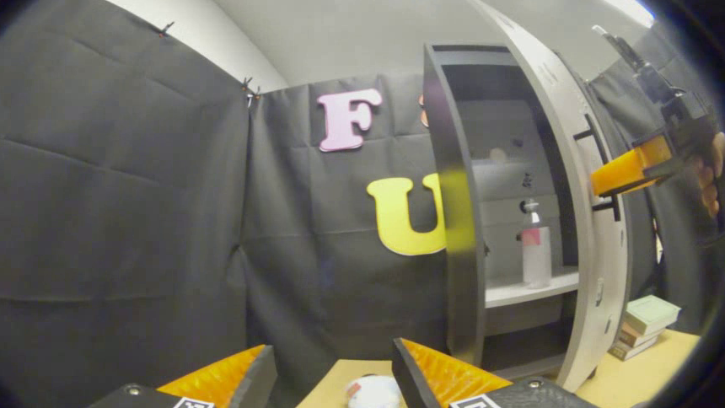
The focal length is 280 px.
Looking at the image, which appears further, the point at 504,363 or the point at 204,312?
the point at 204,312

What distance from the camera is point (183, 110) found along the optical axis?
0.779 meters

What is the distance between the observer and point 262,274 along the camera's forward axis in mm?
988

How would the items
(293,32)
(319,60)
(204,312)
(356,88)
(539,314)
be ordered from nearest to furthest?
1. (539,314)
2. (204,312)
3. (356,88)
4. (293,32)
5. (319,60)

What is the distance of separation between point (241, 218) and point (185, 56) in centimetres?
84.8

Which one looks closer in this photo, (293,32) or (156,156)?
(156,156)

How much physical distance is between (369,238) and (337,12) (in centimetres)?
223.2

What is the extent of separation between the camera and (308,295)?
0.963 meters

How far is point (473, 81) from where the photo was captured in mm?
675

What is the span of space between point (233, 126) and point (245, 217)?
48.7 centimetres

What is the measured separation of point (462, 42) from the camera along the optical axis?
0.563 m

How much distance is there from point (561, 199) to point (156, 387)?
1379 millimetres

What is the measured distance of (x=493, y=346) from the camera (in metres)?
0.540

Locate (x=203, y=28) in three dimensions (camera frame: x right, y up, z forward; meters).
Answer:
(-1.055, 1.430, 1.252)

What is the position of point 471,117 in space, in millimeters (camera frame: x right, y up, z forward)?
(384, 338, 840)

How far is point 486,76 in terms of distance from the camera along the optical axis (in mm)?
636

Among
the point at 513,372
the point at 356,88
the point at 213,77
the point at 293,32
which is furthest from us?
the point at 293,32

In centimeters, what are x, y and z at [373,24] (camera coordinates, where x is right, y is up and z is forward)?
(15.5, 189.1, 197.8)

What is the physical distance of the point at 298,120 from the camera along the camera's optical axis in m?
1.166

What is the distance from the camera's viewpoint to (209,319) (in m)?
0.735

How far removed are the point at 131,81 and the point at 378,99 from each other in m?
1.007

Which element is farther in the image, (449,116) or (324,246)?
(324,246)

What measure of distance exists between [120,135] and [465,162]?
0.882 meters
